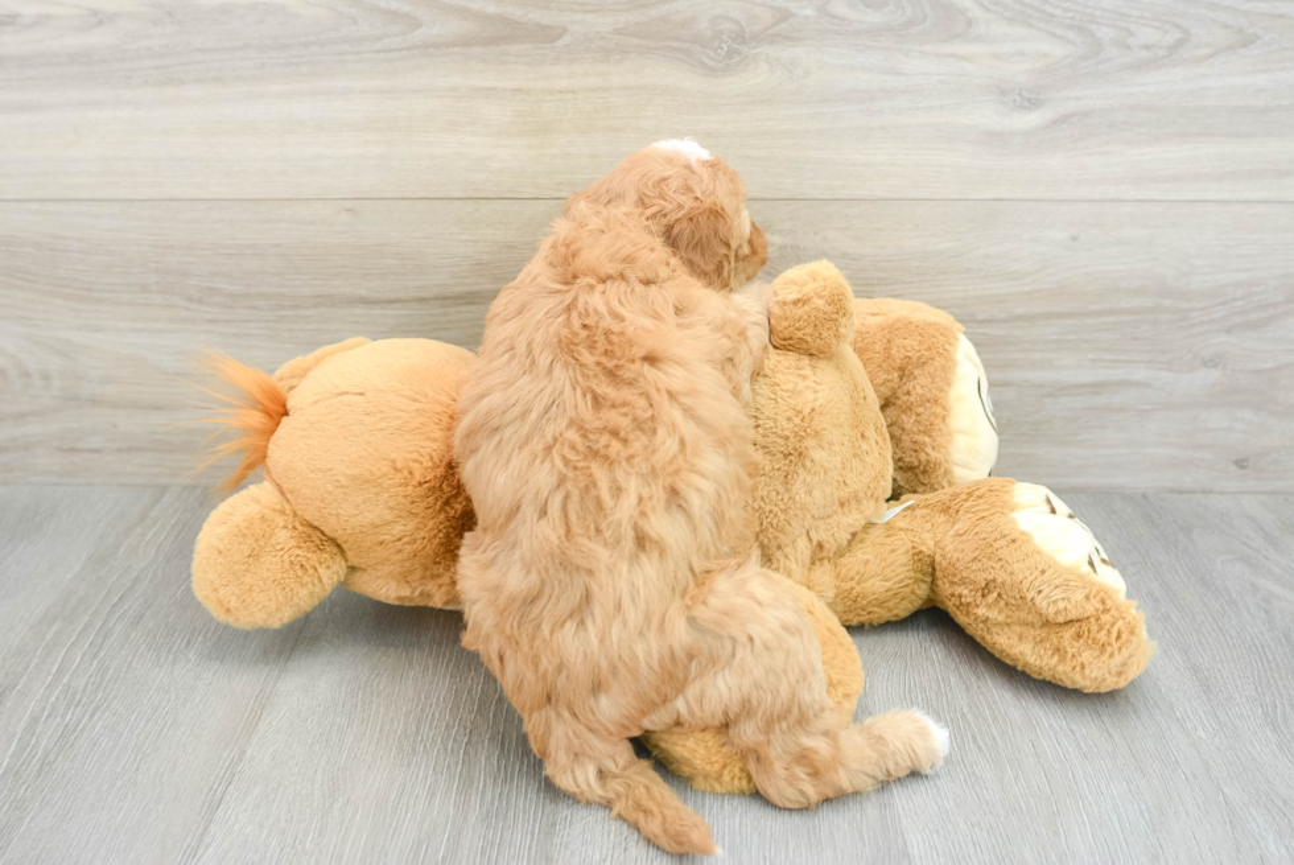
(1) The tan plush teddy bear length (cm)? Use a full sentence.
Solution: Physically, the tan plush teddy bear is about 43.0 cm in length.
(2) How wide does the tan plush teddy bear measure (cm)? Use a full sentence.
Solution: From the image, the width of the tan plush teddy bear is estimated at 25.1 cm.
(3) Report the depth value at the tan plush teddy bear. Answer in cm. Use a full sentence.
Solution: The range from the camera to the tan plush teddy bear is 56.6 cm.
